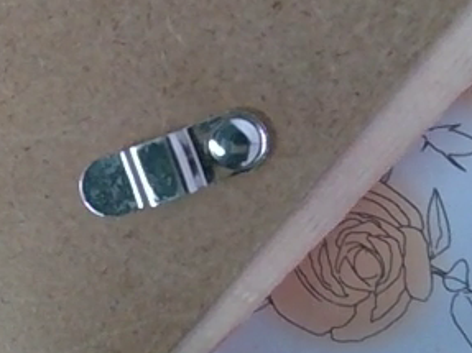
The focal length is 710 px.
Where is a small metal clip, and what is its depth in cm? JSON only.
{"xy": [165, 168], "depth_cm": 10.4}
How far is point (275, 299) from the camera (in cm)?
11.0
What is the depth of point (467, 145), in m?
0.10
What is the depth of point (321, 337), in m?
0.11
